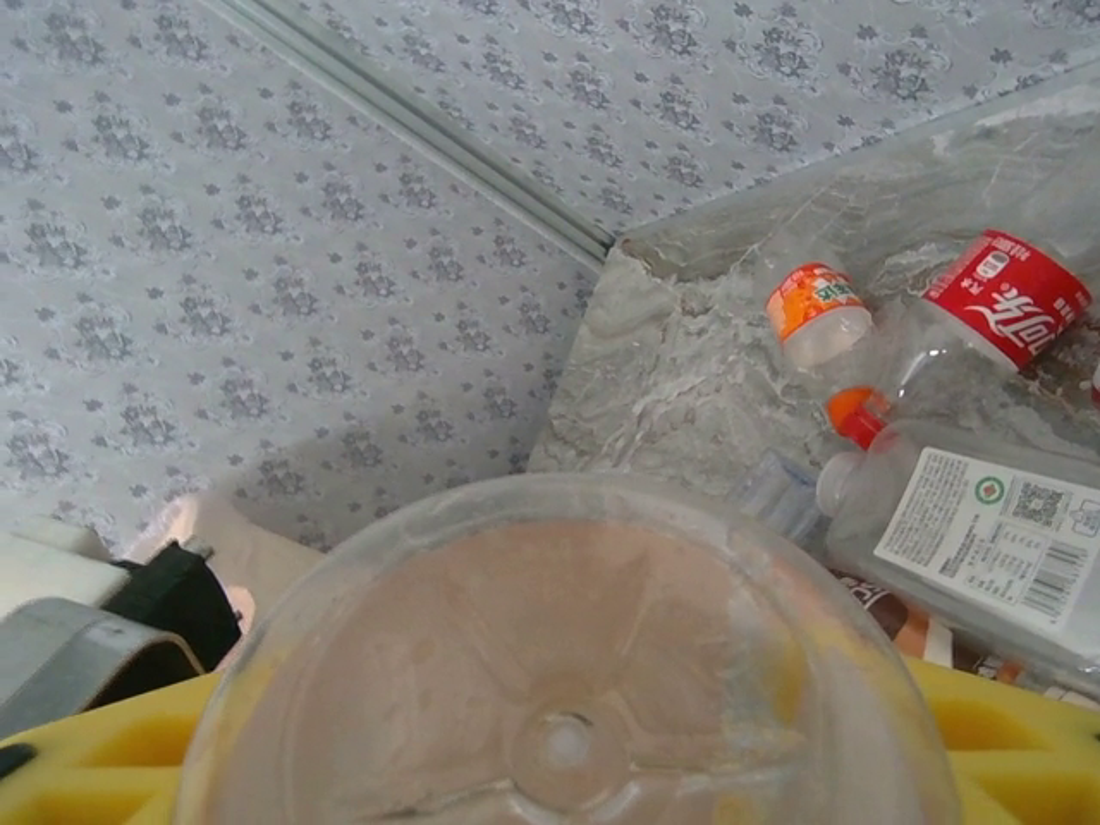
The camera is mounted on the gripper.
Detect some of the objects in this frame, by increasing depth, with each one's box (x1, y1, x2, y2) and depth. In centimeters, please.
1. clear bottle with white label: [818, 421, 1100, 698], 28.8 cm
2. plastic bottle with red label: [827, 165, 1100, 449], 32.5 cm
3. plastic bottle with orange label: [749, 227, 873, 376], 43.0 cm

